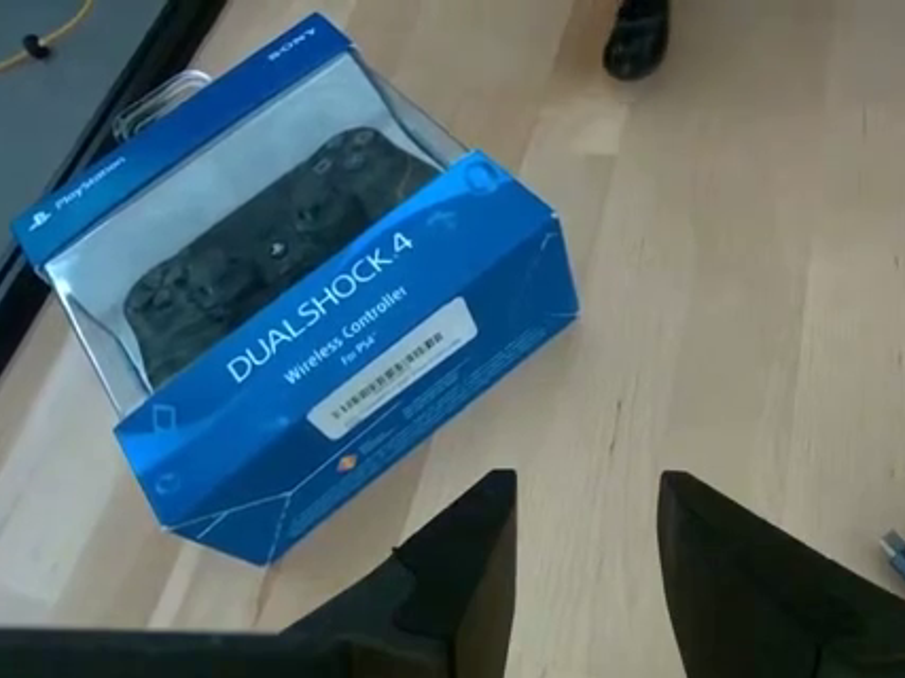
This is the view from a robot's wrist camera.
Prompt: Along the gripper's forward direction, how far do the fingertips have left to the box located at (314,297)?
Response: Close to 14.6cm.

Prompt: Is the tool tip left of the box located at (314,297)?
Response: Nope.

